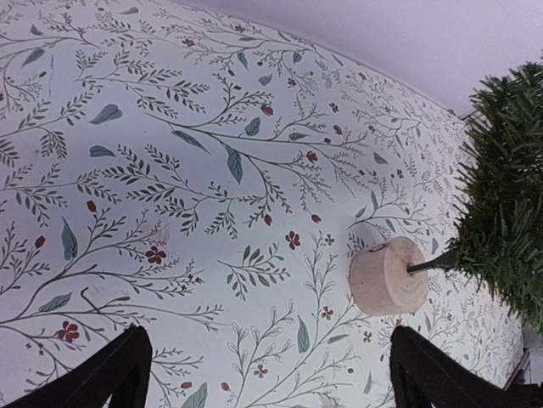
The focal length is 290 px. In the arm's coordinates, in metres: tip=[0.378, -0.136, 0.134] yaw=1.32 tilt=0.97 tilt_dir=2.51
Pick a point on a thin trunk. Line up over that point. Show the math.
Thin trunk: at (445, 261)
Going straight down, the gripper lands at: (187, 332)
Offset right in the image ≈ 0.197 m
Offset up in the image ≈ 0.052 m
Image right, in the arm's axes = (cos(yaw), sin(yaw)) = (cos(1.32), sin(1.32)) = (0.248, 0.969)
Image up, in the arm's axes = (-sin(yaw), cos(yaw)) = (-0.969, 0.248)
Move = offset right × image right + offset up × image up = 0.197 × (0.248, 0.969) + 0.052 × (-0.969, 0.248) = (-0.002, 0.204) m
Goal = tip + move = (0.378, -0.136) + (-0.002, 0.204) = (0.376, 0.068) m
Distance to move = √((-0.002)² + 0.204²) = 0.204 m
Lined up before moving (within 0.02 m)? 0.204 ≥ 0.02, so no
